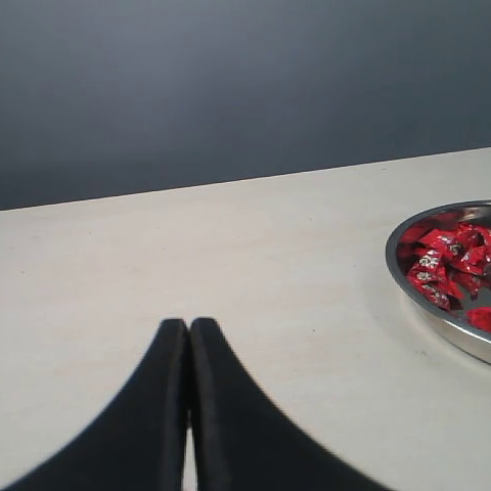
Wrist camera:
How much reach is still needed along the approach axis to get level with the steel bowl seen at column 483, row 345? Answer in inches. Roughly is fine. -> That'd be 8 inches.
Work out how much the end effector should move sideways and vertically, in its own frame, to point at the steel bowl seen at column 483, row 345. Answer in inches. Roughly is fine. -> You'd move 8 inches to the right and 5 inches down.
